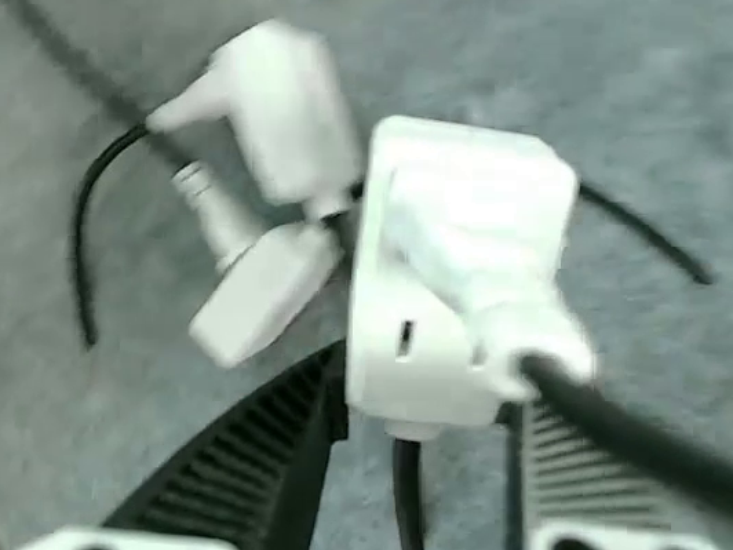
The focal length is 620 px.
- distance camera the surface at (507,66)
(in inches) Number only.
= 6.8
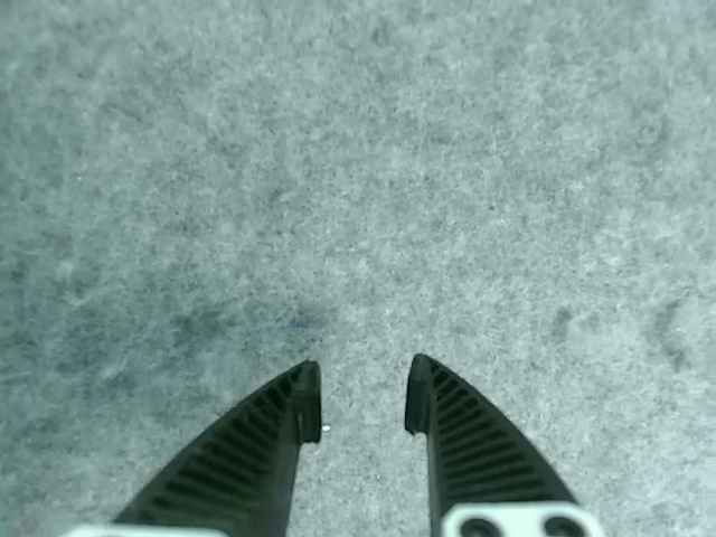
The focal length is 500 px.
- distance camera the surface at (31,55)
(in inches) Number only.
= 5.5
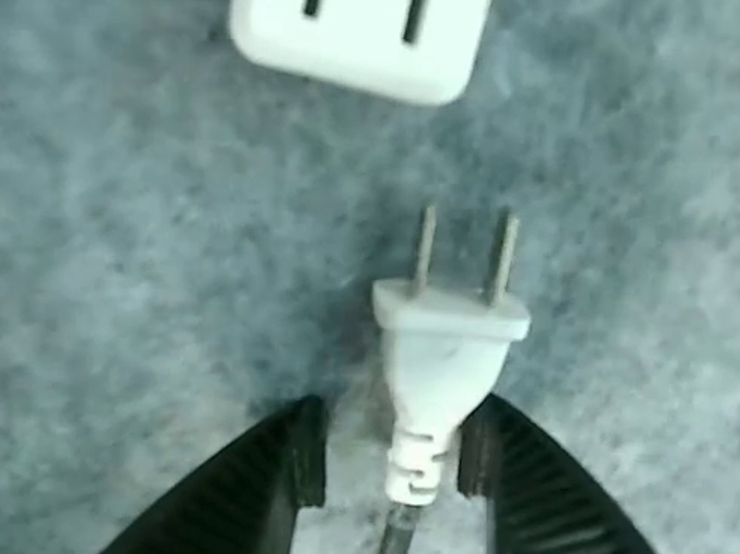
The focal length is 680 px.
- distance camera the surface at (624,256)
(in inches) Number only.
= 4.3
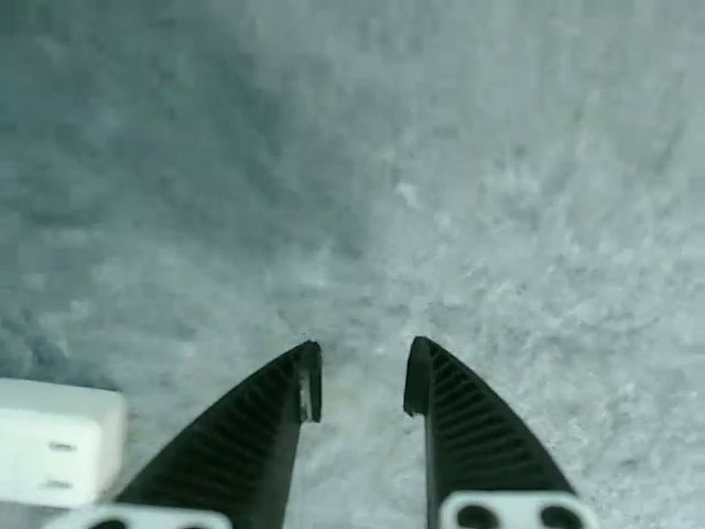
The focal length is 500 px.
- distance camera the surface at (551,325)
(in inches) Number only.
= 5.9
